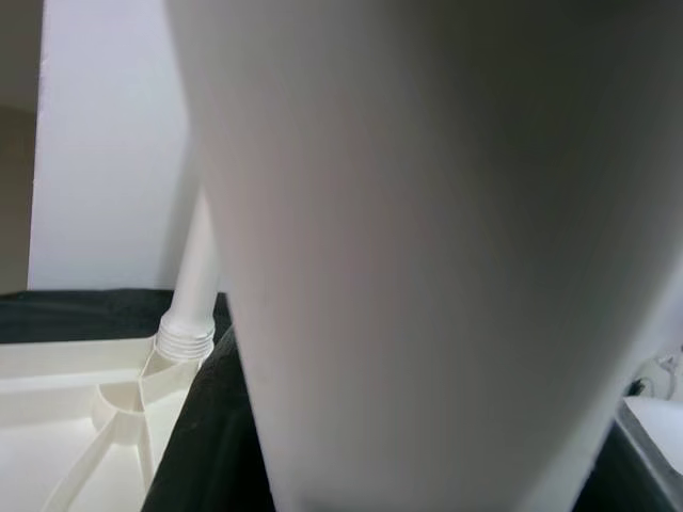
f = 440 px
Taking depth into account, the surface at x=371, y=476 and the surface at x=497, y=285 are 1.3 inches apart.
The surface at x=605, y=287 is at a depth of 2.0 inches.
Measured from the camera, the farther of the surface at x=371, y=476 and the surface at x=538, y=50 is the surface at x=371, y=476.
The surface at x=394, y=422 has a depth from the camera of 2.3 inches.
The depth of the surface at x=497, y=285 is 2.0 inches.
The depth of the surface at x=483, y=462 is 2.4 inches.
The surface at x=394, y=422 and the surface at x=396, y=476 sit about 0.4 inches from each other.
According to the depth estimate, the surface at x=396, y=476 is 2.4 inches from the camera.
